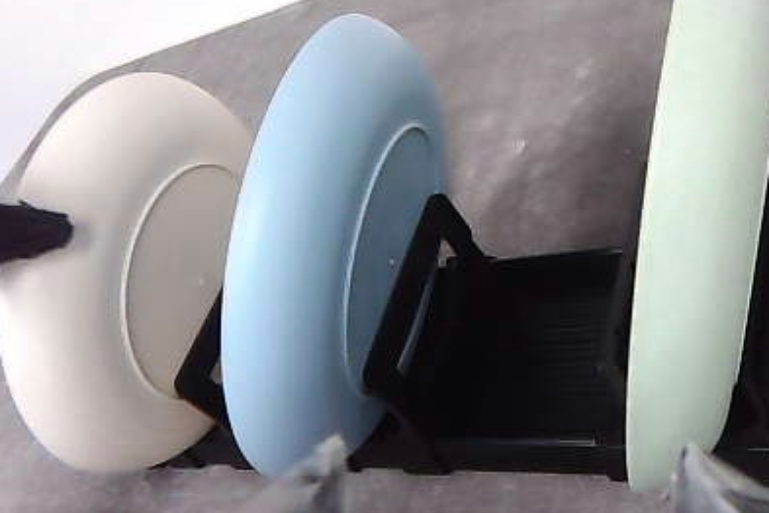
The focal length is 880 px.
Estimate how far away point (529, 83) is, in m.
0.565
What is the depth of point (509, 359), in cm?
43.2
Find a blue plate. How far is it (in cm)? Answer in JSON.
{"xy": [347, 165], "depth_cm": 30.8}
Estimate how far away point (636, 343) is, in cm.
22.4
